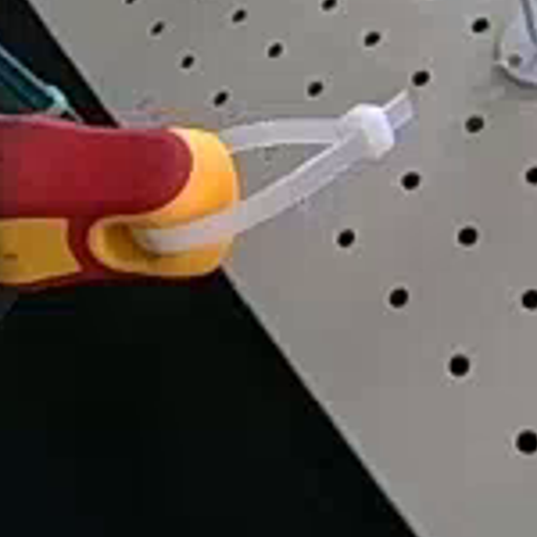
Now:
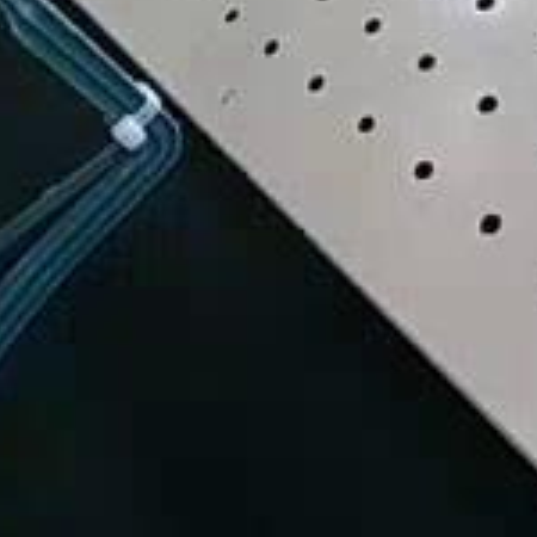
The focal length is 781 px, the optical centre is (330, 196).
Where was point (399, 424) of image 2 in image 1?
[258, 405]
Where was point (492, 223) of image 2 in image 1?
[349, 238]
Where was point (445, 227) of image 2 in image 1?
[309, 238]
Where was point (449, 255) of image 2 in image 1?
[308, 264]
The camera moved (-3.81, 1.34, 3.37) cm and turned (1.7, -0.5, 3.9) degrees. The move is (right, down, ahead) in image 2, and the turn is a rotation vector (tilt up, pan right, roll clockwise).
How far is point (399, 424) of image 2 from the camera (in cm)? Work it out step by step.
In image 1: (258, 405)
Lens distortion: small
Without the rotation = (258, 405) rotated by (-1.7, 0.5, -3.9) degrees = (280, 434)
Disparity in x = 280 - 399 = -119 px
Pixels from centre = 280 - 330 = -50 px
Depth = (focal length × move right - pixels from centre × move ahead) / disparity = (781 × (-3.81) - (-50) × 3.37) / (-119) = (-2975.61 - (-168.5)) / (-119) = -2807.11 / (-119) = 23.6 cm
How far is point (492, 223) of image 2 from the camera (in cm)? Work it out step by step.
In image 1: (349, 238)
Lens distortion: small
Without the rotation = (349, 238) rotated by (-1.7, 0.5, -3.9) degrees = (359, 260)
Disparity in x = 359 - 492 = -133 px
Pixels from centre = 359 - 330 = 29 px
Depth = (focal length × move right - pixels from centre × move ahead) / disparity = (781 × (-3.81) - 29 × 3.37) / (-133) = (-2975.61 - 97.73) / (-133) = -3073.34 / (-133) = 23.1 cm
